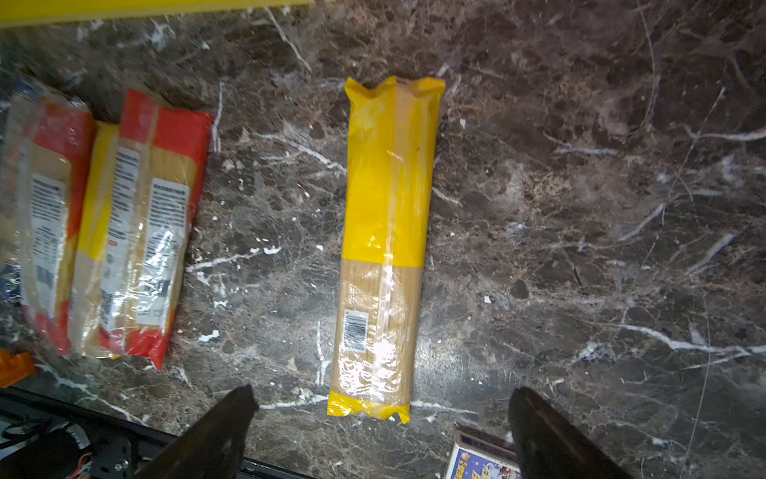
Q1. To put the red-ended packet @ (163, 135) dead centre, is aiming the camera a bit more to the left the correct fix? Format: JSON
A1. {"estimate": "yes"}

Q2. If a gripper meant to grasp the rightmost of the red-ended packet @ (163, 135) or the pasta packet @ (395, 112) in the image slipped onto the other one, which did it end up grasping? Format: JSON
A2. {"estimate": "the red-ended packet"}

